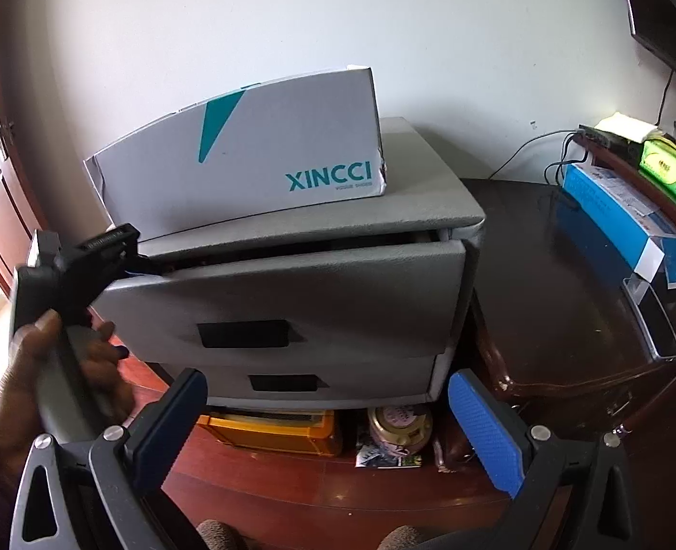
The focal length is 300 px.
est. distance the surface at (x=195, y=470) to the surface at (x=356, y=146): 0.768 m.
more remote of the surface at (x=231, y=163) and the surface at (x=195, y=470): The surface at (x=195, y=470).
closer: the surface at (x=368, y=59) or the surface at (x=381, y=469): The surface at (x=368, y=59).
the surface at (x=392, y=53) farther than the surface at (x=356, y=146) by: 0.210 m.
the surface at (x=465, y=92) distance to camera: 0.455 m.
